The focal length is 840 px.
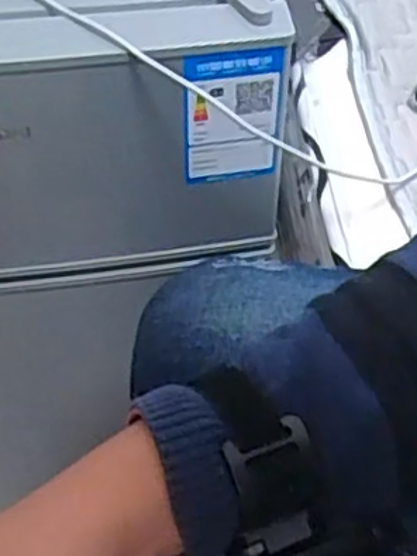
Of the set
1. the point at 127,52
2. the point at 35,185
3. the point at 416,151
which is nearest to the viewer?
the point at 127,52

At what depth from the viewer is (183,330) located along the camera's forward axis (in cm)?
45.5

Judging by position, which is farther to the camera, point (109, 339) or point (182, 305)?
point (109, 339)

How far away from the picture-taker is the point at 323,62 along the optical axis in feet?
2.502

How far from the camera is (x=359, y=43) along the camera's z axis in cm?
76.1

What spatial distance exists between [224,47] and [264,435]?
0.967 feet

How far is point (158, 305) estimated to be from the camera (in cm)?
47.9

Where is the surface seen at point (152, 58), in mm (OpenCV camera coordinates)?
(-35, -138, 527)

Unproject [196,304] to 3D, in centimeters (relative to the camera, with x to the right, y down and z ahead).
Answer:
(-0.7, 1.4, 45.8)

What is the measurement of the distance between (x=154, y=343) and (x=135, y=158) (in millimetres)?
178

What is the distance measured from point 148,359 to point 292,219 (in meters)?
0.292

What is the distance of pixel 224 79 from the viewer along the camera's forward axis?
55.3cm

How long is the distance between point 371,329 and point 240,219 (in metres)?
0.312

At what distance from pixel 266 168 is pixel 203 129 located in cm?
6.5

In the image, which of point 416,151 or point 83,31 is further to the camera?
point 416,151

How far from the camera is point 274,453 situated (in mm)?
325

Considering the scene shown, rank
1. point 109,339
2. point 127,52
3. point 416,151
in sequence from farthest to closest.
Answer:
1. point 109,339
2. point 416,151
3. point 127,52

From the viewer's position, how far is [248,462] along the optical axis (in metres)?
0.321

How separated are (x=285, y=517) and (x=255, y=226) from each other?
0.355 m

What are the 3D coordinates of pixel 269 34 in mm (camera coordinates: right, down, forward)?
(39, -156, 536)

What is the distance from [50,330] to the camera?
0.875 meters

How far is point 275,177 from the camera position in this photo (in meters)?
0.632
